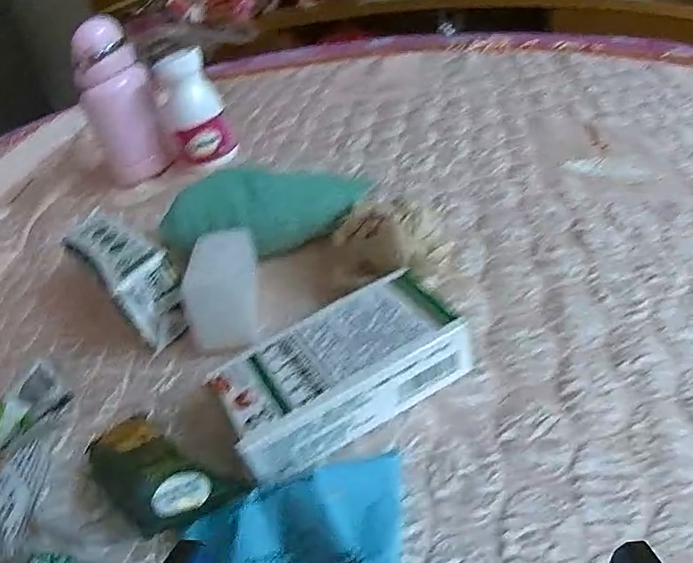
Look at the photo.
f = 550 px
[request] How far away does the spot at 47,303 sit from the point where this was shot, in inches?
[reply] Roughly 14.6 in.
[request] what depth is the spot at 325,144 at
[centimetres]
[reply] I'd estimate 45.7 cm.
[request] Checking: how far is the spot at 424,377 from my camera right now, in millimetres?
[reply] Approximately 215 mm.
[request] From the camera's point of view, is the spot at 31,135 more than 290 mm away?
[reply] Yes.
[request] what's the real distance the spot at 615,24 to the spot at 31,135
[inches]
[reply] That's roughly 50.4 in.
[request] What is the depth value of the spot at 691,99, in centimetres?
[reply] That's 44.3 cm.
